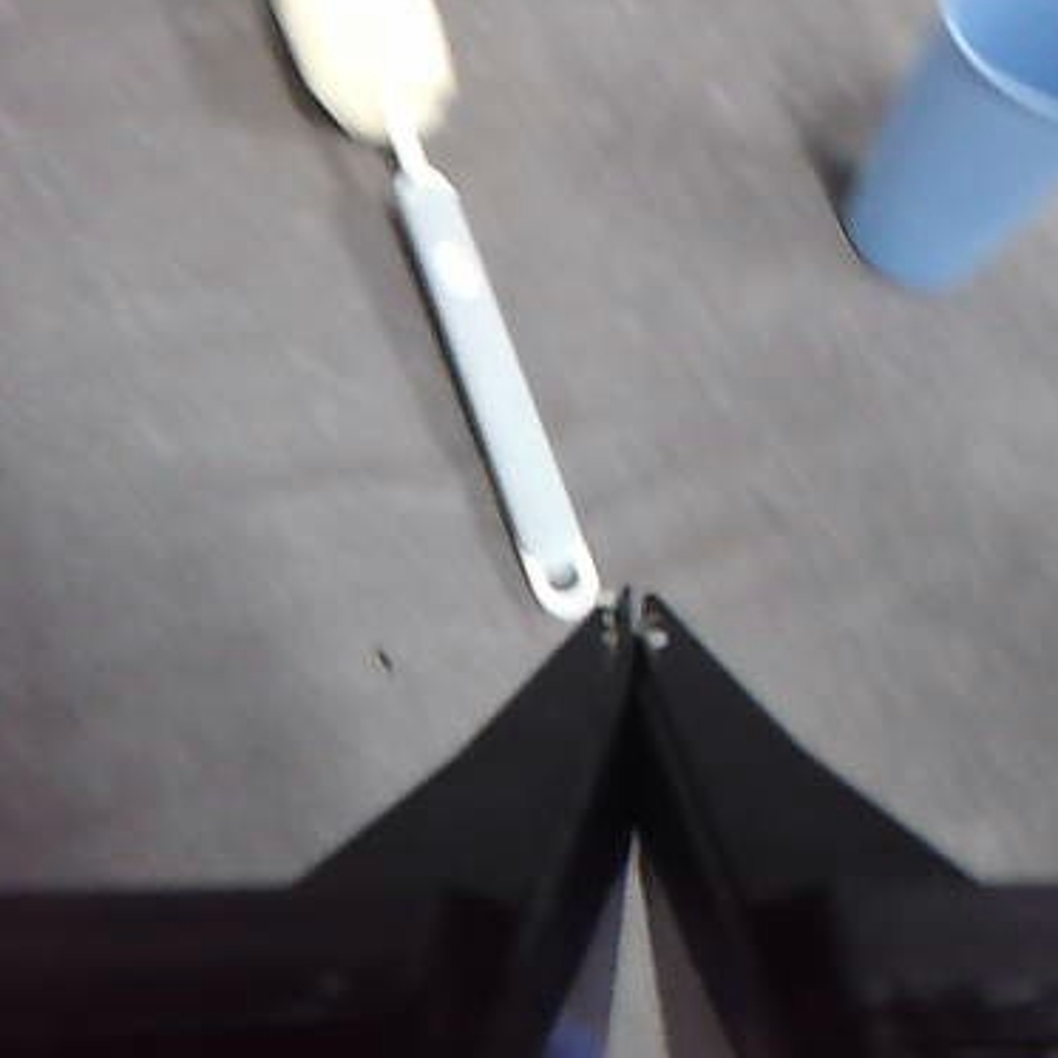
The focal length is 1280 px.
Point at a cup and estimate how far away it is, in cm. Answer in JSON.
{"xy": [991, 151], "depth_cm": 44.8}
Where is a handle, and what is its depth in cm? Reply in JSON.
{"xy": [531, 489], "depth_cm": 38.9}
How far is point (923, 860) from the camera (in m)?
0.08
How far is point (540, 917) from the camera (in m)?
0.08
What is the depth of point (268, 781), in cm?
32.7
